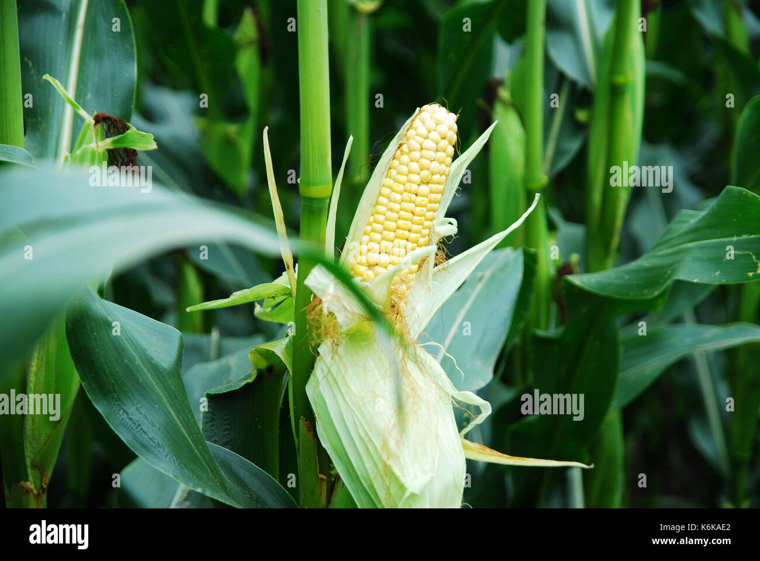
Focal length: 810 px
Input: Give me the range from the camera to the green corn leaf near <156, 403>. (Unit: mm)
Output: around 470 millimeters
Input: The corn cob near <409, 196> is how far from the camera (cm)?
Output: around 45.0 centimeters
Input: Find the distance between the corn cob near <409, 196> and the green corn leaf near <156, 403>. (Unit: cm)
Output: around 18.8 centimeters
